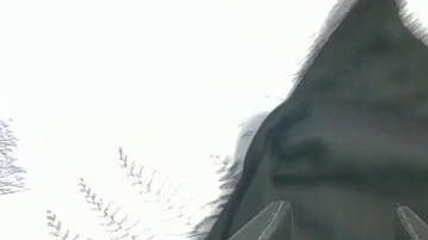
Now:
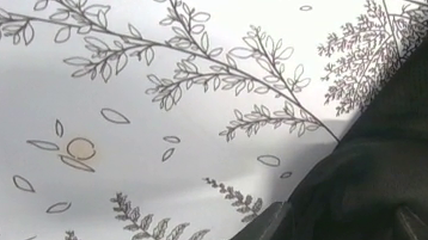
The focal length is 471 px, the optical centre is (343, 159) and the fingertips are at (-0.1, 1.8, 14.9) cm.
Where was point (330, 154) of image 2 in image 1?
[277, 111]
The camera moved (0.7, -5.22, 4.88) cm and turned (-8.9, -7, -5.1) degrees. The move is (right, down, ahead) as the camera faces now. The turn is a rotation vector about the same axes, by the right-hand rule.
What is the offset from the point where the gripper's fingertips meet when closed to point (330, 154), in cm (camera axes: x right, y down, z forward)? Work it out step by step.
In image 1: (277, 111)
Lens distortion: small
With the camera's turn undone = (277, 111) rotated by (8.9, 7, 5.1) degrees = (342, 33)
Disparity in y = 33 - 154 = -121 px
Pixels from centre = 33 - 159 = -126 px
Depth = (focal length * move down - pixels from centre * move ahead) / disparity = (471 * (-5.22) - (-126) * 4.88) / (-121) = (-2458.62 - (-614.88)) / (-121) = -1843.74 / (-121) = 15.2 cm
Right of the camera = (x - centre x) * depth / focal length = (330 - 343) * 15.2 / 471 = -0.4 cm
Down from the camera = (y - centre y) * depth / focal length = (154 - 159) * 15.2 / 471 = -0.2 cm
Offset = (right, down, depth) - fingertips = (-0.4, -0.2, 15.2) - (-0.1, 1.8, 14.9) = (-0.3, -2.0, 0.3) cm
Between the fingers? no
